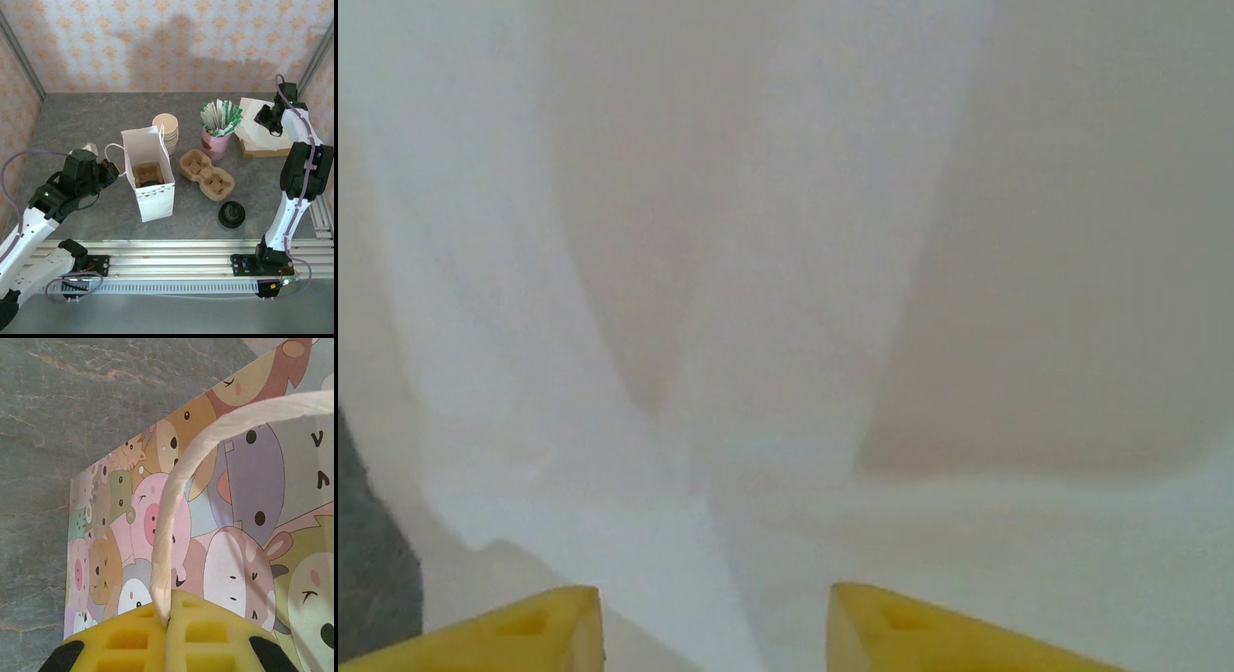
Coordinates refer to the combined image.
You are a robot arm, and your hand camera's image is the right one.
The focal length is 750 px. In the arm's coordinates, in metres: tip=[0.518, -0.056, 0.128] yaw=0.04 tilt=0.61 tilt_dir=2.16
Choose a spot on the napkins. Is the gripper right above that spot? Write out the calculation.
Napkins: pixel (763, 173)
Spot straight below the gripper: (854, 498)
Error right in the image ≈ -0.022 m
Error up in the image ≈ 0.085 m
Image right, in the arm's axes = (cos(yaw), sin(yaw)) = (cos(0.04), sin(0.04)) = (0.999, 0.040)
Image up, in the arm's axes = (-sin(yaw), cos(yaw)) = (-0.040, 0.999)
Move = error right × image right + error up × image up = -0.022 × (0.999, 0.040) + 0.085 × (-0.040, 0.999) = (-0.025, 0.084) m
Target = tip + move = (0.518, -0.056) + (-0.025, 0.084) = (0.493, 0.028) m
Distance to move = √((-0.025)² + 0.084²) = 0.088 m
Lined up (within 0.02 m)? 0.088 ≥ 0.02, so no
